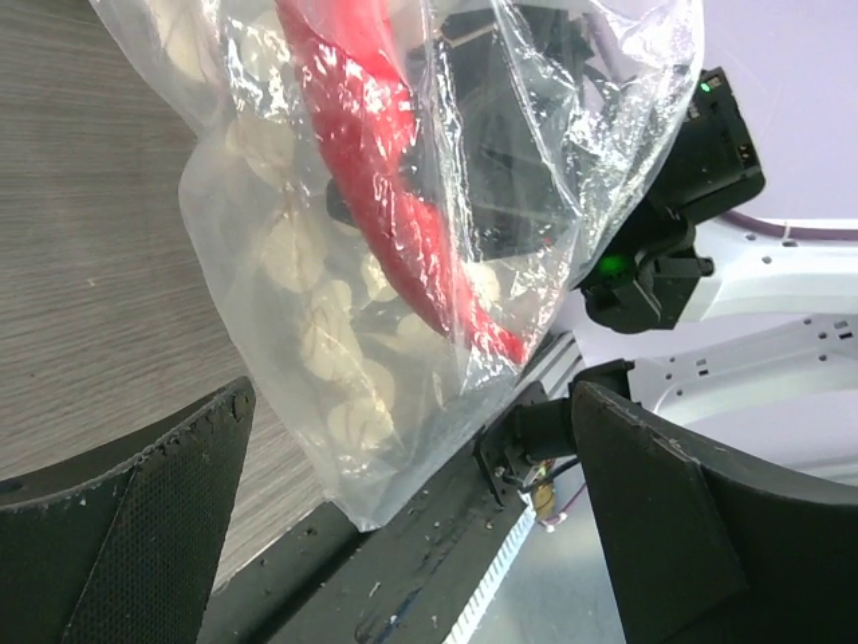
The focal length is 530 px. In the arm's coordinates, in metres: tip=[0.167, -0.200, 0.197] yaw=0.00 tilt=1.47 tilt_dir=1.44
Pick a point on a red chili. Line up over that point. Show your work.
Red chili: at (350, 77)
Where the gripper would land: (110, 486)
Error right in the picture ≈ -0.047 m (as if seen from straight overhead; perspective puts the point's pixel right of the landing spot)
Error up in the picture ≈ 0.076 m
Picture right, in the arm's axes = (cos(yaw), sin(yaw)) = (cos(0.00), sin(0.00)) = (1.000, 0.000)
Picture up, in the arm's axes = (-sin(yaw), cos(yaw)) = (0.000, 1.000)
Move = error right × picture right + error up × picture up = -0.047 × (1.000, 0.000) + 0.076 × (0.000, 1.000) = (-0.047, 0.076) m
Goal = tip + move = (0.167, -0.200) + (-0.047, 0.076) = (0.120, -0.124) m
Length of the move = √((-0.047)² + 0.076²) = 0.089 m
Already lined up (within 0.02 m)? 0.089 ≥ 0.02, so no
